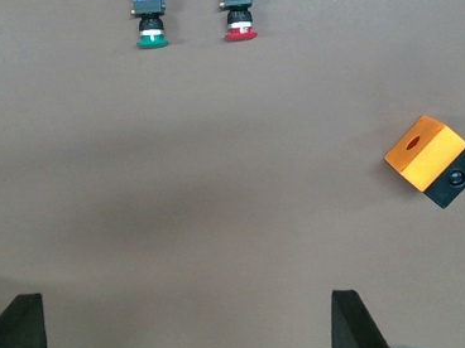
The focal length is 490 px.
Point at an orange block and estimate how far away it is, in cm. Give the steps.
Position in the image: (423, 153)
Endpoints: (401, 175), (449, 128)
Size in the image = √((449 - 401)² + (175 - 128)²) = 67 px
Real size ≈ 7.1 cm
Distance from the camera = focal length × real size / size in the image = 490 × 7.1 / 67 = 51.9 cm
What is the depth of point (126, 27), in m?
0.608
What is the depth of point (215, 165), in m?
0.632
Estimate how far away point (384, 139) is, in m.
0.608
